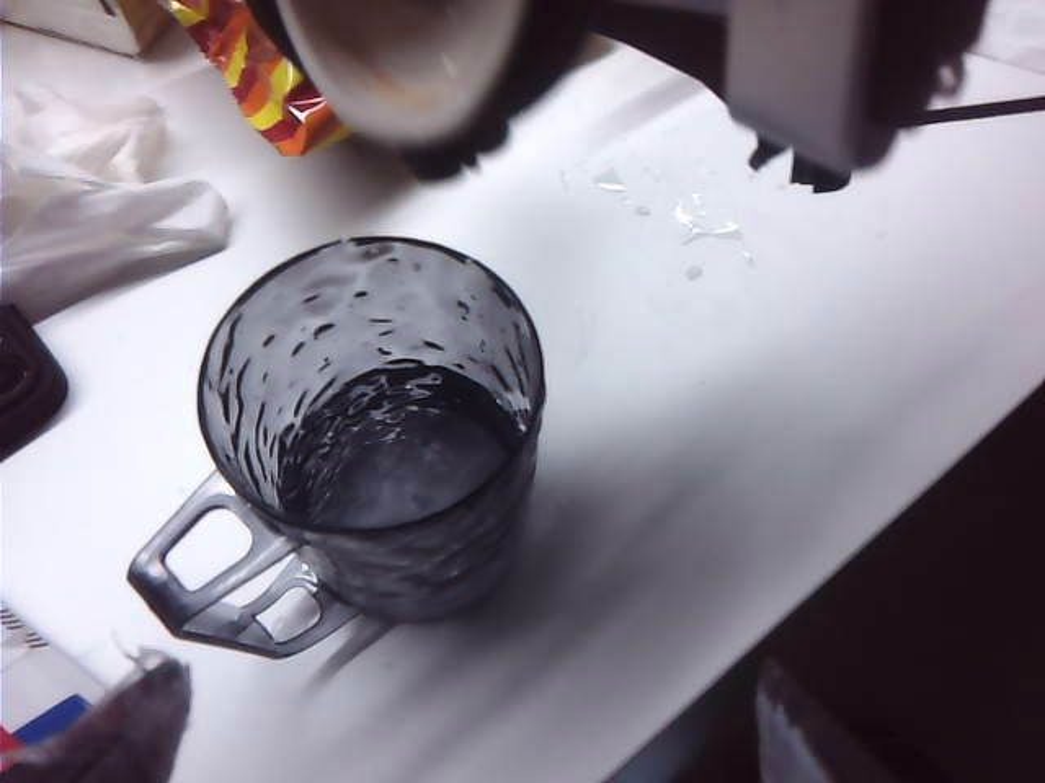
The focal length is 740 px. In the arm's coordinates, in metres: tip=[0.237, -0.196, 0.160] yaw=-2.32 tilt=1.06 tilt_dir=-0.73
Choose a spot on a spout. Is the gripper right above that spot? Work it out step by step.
Spout: at (402, 57)
Going straight down, the gripper lands at: (506, 780)
Gap right in the picture ≈ -0.012 m
Gap up in the picture ≈ 0.080 m
Picture right, in the arm's axes = (cos(yaw), sin(yaw)) = (cos(-2.32), sin(-2.32)) = (-0.681, -0.732)
Picture up, in the arm's axes = (-sin(yaw), cos(yaw)) = (0.732, -0.681)
Move = gap right · picture right + gap up · picture up = -0.012 · (-0.681, -0.732) + 0.080 · (0.732, -0.681) = (0.067, -0.046) m
Target = tip + move = (0.237, -0.196) + (0.067, -0.046) = (0.304, -0.242) m
Length of the move = √(0.067² + (-0.046)²) = 0.081 m
Lined up (within 0.02 m)? 0.081 ≥ 0.02, so no
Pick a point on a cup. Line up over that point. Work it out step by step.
Cup: at (369, 428)
Going straight down, the gripper lands at: (506, 780)
Gap right in the picture ≈ -0.048 m
Gap up in the picture ≈ 0.099 m
Picture right, in the arm's axes = (cos(yaw), sin(yaw)) = (cos(-2.32), sin(-2.32)) = (-0.681, -0.732)
Picture up, in the arm's axes = (-sin(yaw), cos(yaw)) = (0.732, -0.681)
Move = gap right · picture right + gap up · picture up = -0.048 · (-0.681, -0.732) + 0.099 · (0.732, -0.681) = (0.105, -0.032) m
Target = tip + move = (0.237, -0.196) + (0.105, -0.032) = (0.342, -0.228) m
Length of the move = √(0.105² + (-0.032)²) = 0.110 m
Lined up before moving (within 0.02 m)? 0.110 ≥ 0.02, so no
